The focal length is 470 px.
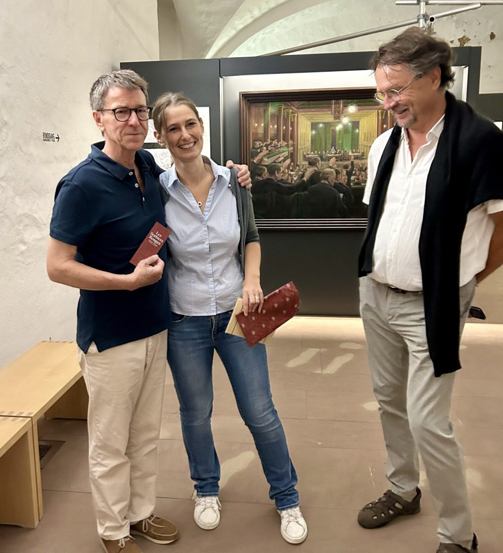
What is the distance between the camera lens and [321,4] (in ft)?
28.0

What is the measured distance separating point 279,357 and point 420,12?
348cm

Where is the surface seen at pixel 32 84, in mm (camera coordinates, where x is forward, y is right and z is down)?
(3129, -1450, -1273)

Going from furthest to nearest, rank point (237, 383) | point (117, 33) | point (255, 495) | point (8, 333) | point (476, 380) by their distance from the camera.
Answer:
point (117, 33) > point (476, 380) > point (8, 333) > point (255, 495) > point (237, 383)

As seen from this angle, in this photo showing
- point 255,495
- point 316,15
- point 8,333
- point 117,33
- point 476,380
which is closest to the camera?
point 255,495

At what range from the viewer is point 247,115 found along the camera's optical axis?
4746mm

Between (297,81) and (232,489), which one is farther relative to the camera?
(297,81)

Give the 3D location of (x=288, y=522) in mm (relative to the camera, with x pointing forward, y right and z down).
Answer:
(2002, 157, 1041)

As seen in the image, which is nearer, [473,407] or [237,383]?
[237,383]

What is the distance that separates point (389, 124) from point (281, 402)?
9.90 feet

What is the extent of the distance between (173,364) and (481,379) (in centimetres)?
267

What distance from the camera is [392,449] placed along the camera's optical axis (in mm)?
2035

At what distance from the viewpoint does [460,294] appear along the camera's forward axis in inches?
65.5

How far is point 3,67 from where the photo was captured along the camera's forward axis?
2.82 m

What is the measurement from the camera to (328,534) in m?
2.01

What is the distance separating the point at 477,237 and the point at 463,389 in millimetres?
2153

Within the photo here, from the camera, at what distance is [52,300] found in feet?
11.4

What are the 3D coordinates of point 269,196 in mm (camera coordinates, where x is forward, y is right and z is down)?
(4871, 184, -827)

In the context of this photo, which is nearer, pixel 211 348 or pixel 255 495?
pixel 211 348

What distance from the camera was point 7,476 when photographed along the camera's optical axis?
209 centimetres

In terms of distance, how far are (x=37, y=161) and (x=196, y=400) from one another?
86.9 inches

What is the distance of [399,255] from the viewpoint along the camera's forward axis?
1.69 meters

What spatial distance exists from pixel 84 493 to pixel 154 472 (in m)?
0.62
